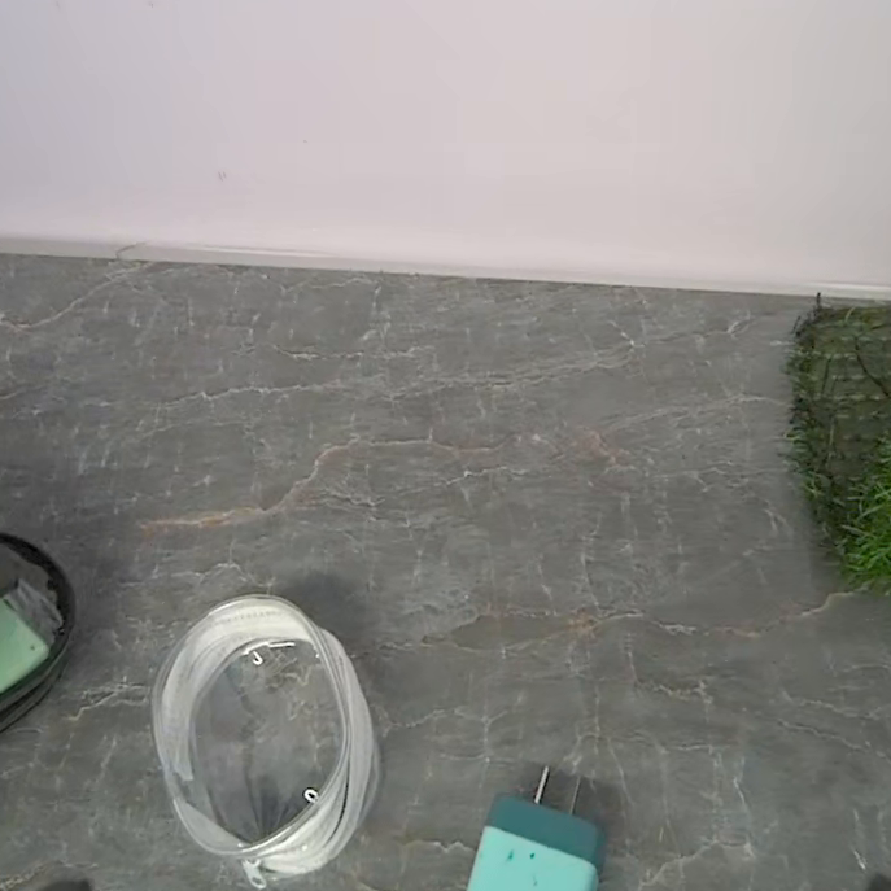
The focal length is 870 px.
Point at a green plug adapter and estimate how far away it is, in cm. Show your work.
Position in the image: (536, 867)
Opposite edges: (478, 852), (596, 886)
Size in pixels = √((596 - 478)² + (886 - 852)²) = 123 px
True size ≈ 4.2 cm
Distance from the camera = focal length × true size / size in pixels = 870 × 4.2 / 123 = 29.7 cm
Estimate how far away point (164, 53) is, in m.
0.52
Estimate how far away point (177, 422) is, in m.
0.50
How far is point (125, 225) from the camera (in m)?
0.63
